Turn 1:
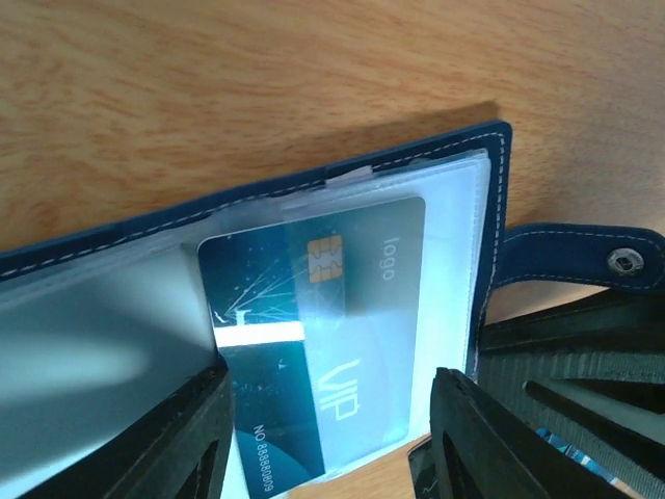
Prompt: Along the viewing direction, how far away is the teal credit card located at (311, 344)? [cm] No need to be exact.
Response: 10 cm

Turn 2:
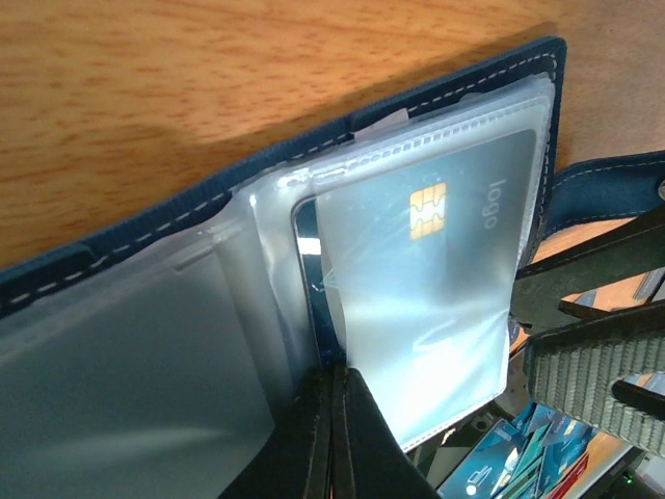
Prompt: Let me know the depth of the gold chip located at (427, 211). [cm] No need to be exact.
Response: 8 cm

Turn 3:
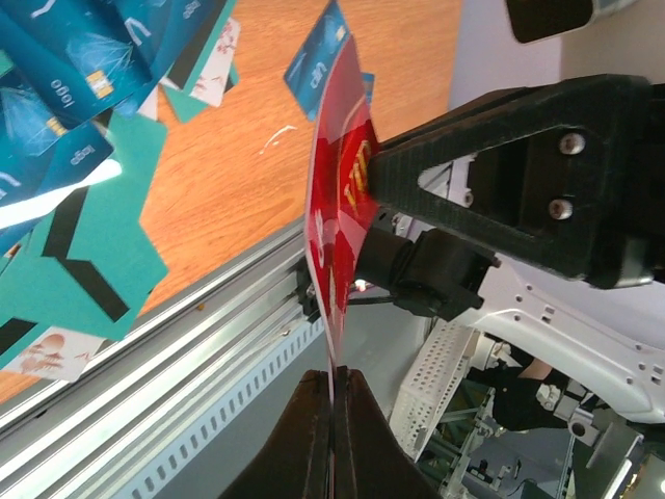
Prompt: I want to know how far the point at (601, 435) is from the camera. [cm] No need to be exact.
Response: 75 cm

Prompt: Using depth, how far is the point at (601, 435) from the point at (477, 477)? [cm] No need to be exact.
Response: 304 cm

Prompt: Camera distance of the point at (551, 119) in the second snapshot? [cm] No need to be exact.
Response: 9 cm

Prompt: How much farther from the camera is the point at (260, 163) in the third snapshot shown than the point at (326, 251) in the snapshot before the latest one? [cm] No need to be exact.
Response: 24 cm

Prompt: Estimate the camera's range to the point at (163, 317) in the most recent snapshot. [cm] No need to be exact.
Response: 29 cm

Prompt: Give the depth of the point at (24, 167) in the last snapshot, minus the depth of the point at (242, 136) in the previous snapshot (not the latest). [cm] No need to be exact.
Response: 12 cm

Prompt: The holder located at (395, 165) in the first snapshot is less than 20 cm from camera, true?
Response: yes

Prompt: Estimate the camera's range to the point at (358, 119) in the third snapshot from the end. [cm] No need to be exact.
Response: 9 cm

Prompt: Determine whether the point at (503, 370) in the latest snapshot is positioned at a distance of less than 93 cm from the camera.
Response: no

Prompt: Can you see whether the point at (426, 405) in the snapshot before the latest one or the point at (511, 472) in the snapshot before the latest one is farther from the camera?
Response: the point at (511, 472) in the snapshot before the latest one

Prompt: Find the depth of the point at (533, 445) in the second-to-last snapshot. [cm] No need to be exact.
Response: 23 cm

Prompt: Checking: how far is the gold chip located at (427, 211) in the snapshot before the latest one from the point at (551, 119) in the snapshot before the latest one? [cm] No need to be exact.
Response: 4 cm

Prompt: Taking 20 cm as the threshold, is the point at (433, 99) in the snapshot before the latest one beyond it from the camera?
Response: no

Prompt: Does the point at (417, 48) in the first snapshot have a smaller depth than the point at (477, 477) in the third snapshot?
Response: yes

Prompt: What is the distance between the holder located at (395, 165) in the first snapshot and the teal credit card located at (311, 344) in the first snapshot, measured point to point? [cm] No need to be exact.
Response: 5 cm

